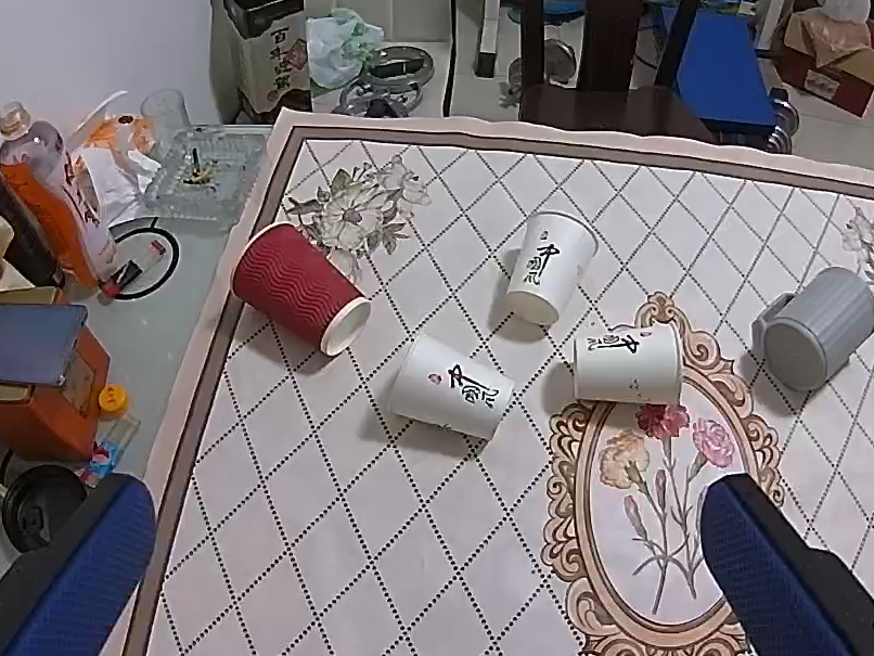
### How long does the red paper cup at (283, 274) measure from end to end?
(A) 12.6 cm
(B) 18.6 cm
(A)

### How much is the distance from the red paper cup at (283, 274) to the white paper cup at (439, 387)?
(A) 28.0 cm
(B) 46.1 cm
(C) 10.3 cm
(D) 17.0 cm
(D)

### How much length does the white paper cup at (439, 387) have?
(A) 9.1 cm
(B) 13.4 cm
(A)

